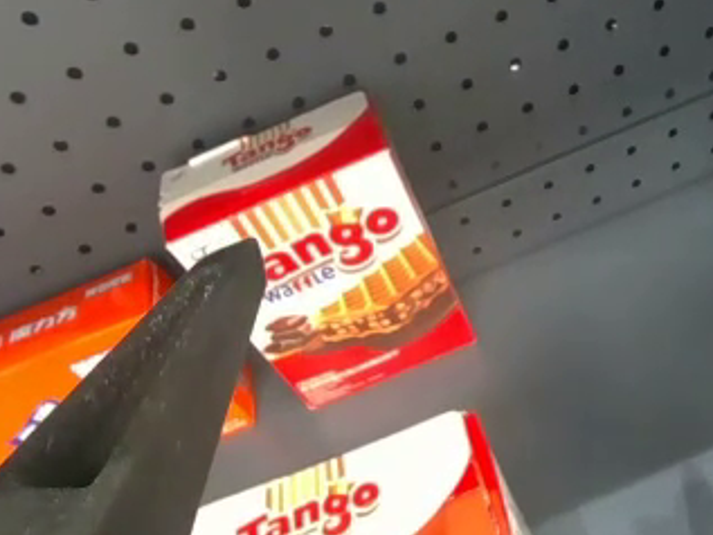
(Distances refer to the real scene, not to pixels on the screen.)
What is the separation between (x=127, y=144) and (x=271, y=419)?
15.8cm

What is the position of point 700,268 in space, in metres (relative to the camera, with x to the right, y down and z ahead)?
(0.183, 0.000, 0.369)

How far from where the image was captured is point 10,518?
78mm

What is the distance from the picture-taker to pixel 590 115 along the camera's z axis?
14.82 inches

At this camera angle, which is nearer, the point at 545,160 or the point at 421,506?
the point at 421,506

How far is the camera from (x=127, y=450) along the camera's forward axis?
3.37 inches

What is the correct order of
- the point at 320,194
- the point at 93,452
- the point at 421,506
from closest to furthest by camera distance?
1. the point at 93,452
2. the point at 421,506
3. the point at 320,194

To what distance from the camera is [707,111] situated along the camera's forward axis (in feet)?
1.25

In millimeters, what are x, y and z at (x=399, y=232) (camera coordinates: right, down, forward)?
(21, -16, 337)

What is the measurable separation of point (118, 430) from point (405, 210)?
9.80 inches

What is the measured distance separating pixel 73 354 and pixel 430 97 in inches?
7.99

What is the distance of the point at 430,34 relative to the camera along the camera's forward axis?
0.34m

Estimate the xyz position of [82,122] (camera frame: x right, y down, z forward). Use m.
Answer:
(-0.113, -0.061, 0.343)

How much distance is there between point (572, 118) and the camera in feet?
1.23

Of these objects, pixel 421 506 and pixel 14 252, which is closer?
pixel 421 506

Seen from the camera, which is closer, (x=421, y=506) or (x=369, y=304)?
(x=421, y=506)

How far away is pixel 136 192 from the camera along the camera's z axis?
0.37m

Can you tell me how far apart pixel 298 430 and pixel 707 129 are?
0.28 metres

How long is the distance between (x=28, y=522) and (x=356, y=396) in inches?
12.84

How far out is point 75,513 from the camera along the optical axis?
0.256 feet

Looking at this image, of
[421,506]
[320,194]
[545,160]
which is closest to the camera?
[421,506]

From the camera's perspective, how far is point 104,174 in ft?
1.18

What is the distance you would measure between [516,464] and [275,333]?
0.13 metres
